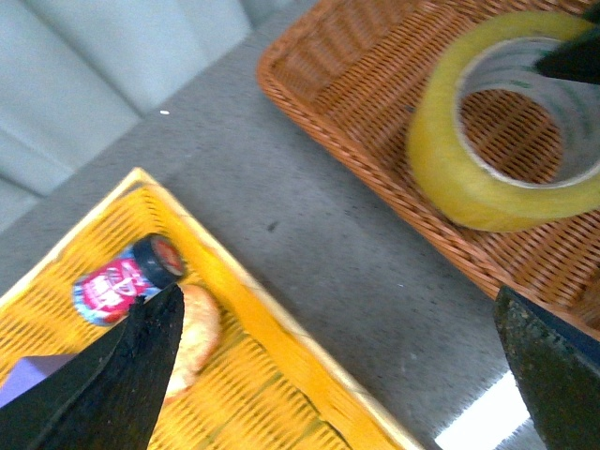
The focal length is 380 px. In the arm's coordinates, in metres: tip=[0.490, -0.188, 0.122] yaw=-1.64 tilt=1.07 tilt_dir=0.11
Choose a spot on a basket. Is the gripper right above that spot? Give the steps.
Basket: at (355, 83)
Where the gripper would land: (390, 390)
Gap right in the image ≈ -0.001 m
Gap up in the image ≈ 0.265 m
Image right, in the arm's axes = (cos(yaw), sin(yaw)) = (cos(-1.64), sin(-1.64)) = (-0.069, -0.998)
Image up, in the arm's axes = (-sin(yaw), cos(yaw)) = (0.998, -0.069)
Move = gap right × image right + gap up × image up = -0.001 × (-0.069, -0.998) + 0.265 × (0.998, -0.069) = (0.265, -0.017) m
New position = tip + move = (0.490, -0.188) + (0.265, -0.017) = (0.755, -0.205) m
Distance to move = √(0.265² + (-0.017)²) = 0.266 m
Lined up (within 0.02 m)? 0.266 ≥ 0.02, so no
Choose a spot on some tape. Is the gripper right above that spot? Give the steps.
Tape: at (470, 178)
Where the gripper would land: (390, 390)
Gap right in the image ≈ 0.061 m
Gap up in the image ≈ 0.091 m
Image right, in the arm's axes = (cos(yaw), sin(yaw)) = (cos(-1.64), sin(-1.64)) = (-0.069, -0.998)
Image up, in the arm's axes = (-sin(yaw), cos(yaw)) = (0.998, -0.069)
Move = gap right × image right + gap up × image up = 0.061 × (-0.069, -0.998) + 0.091 × (0.998, -0.069) = (0.087, -0.067) m
New position = tip + move = (0.490, -0.188) + (0.087, -0.067) = (0.577, -0.255) m
Distance to move = √(0.087² + (-0.067)²) = 0.110 m
Lined up (within 0.02 m)? 0.110 ≥ 0.02, so no
